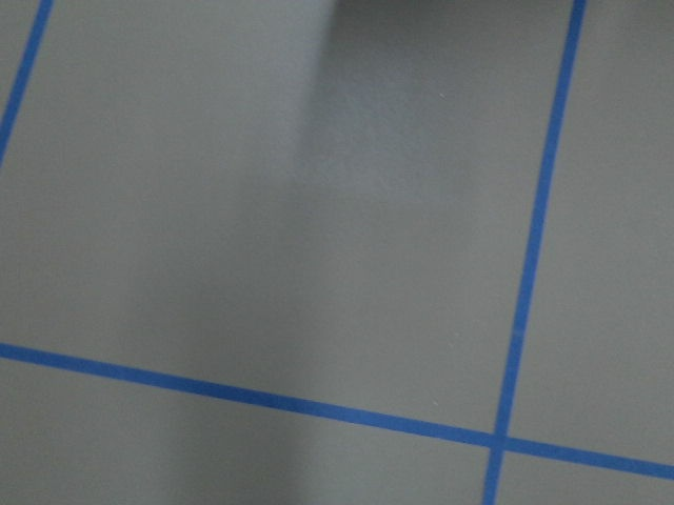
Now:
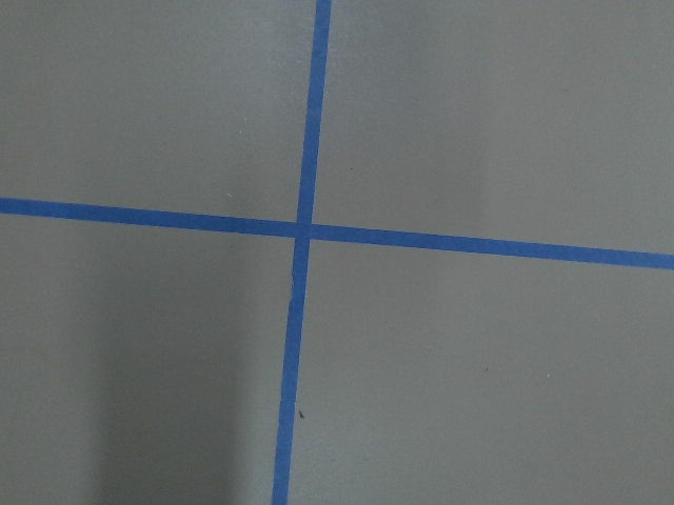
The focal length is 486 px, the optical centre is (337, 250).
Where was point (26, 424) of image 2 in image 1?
out of view
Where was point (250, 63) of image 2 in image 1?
[464, 283]
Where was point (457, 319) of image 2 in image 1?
out of view
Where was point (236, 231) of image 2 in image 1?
[440, 439]
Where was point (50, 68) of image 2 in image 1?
[287, 272]
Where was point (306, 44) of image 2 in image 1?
[516, 269]
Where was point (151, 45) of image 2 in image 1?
[377, 259]
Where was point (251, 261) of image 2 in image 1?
[451, 469]
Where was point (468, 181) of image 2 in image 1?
[655, 410]
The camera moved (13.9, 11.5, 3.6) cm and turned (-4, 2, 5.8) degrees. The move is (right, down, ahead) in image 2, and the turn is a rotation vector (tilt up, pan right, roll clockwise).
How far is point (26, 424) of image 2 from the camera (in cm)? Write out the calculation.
Match in image 1: out of view, so can't triangulate
Depth ≈ 30.7 cm
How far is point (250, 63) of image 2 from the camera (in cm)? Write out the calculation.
Match in image 1: (464, 283)
Lens distortion: small
Corrected for the turn = (464, 283) rotated by (4, -2, -5.8) degrees = (447, 237)
Shift in x = 447 - 250 = 197 px
Pixels from centre = 447 - 337 = 110 px
Depth = (focal length * move right - pixels from centre * move ahead) / shift = (486 * 13.9 - 110 * 3.6) / 197 = (6755.4 - 396) / 197 = 6359.4 / 197 = 32.3 cm
